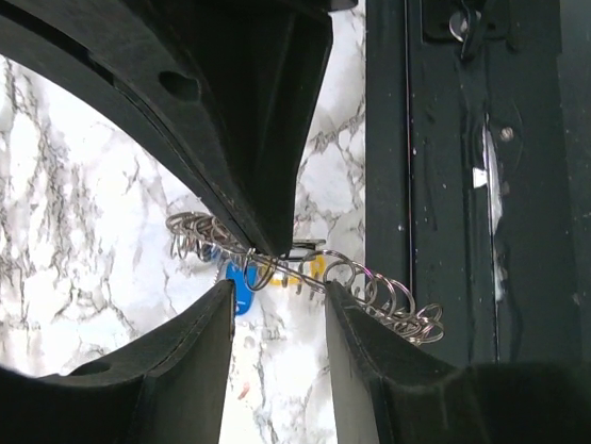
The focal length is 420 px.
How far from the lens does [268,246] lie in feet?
0.466

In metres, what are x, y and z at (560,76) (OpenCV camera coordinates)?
(0.219, -0.121, 0.345)

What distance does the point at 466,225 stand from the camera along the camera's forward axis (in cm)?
32.9

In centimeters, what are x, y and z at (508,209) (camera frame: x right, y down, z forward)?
(16.8, -1.0, 32.7)

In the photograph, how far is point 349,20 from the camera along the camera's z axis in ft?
1.195

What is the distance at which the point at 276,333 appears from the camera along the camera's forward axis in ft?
1.047

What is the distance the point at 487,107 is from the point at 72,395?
368 mm

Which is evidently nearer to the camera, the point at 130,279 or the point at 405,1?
the point at 130,279

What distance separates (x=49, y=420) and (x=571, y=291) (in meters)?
0.361

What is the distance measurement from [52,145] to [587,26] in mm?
462

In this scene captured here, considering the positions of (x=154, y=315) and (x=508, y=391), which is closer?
(x=508, y=391)

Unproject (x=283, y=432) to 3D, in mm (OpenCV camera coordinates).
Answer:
(-9, 158, 306)

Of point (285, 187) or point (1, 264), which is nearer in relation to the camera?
point (285, 187)

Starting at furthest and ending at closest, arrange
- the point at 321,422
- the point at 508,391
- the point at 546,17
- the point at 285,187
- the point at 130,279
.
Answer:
the point at 546,17 → the point at 130,279 → the point at 321,422 → the point at 285,187 → the point at 508,391

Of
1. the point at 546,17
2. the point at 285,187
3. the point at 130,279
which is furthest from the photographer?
the point at 546,17

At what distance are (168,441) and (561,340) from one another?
329mm

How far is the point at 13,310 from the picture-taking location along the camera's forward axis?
33.1cm

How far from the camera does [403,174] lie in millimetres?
340

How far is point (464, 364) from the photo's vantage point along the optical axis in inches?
12.15

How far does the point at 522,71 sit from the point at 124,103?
0.350m

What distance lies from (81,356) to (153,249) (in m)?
0.100

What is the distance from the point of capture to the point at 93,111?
14.12 inches

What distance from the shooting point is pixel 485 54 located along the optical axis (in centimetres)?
35.1
